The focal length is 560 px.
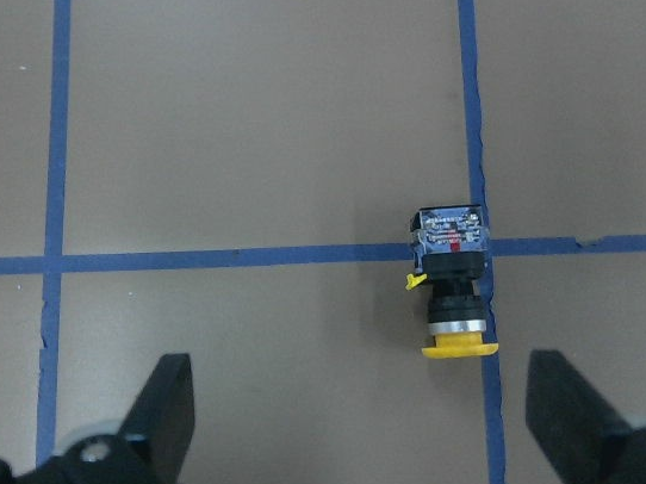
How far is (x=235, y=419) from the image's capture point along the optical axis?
29.6 cm

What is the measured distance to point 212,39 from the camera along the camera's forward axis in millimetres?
323

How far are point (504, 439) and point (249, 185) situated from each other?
19.6 centimetres

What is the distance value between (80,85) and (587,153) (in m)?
0.29

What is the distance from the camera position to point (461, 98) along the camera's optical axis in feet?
1.07

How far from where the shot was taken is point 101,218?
1.007 ft

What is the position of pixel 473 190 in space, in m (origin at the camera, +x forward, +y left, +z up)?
(0.319, -0.086, 0.030)

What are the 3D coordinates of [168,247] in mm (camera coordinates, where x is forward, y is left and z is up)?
(307, 85, -3)

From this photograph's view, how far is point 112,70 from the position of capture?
31.8cm

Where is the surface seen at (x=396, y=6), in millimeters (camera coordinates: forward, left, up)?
(331, -44, 141)

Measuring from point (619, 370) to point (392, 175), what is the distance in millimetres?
165

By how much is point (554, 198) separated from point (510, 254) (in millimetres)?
42

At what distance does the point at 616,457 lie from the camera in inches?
4.17

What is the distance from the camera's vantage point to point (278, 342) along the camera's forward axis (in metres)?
0.30

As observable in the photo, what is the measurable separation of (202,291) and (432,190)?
0.461 feet

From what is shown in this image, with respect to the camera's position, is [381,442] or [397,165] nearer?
[381,442]

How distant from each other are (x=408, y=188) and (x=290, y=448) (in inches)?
6.12

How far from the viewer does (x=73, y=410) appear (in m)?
0.29

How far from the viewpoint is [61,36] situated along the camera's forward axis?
1.048 feet
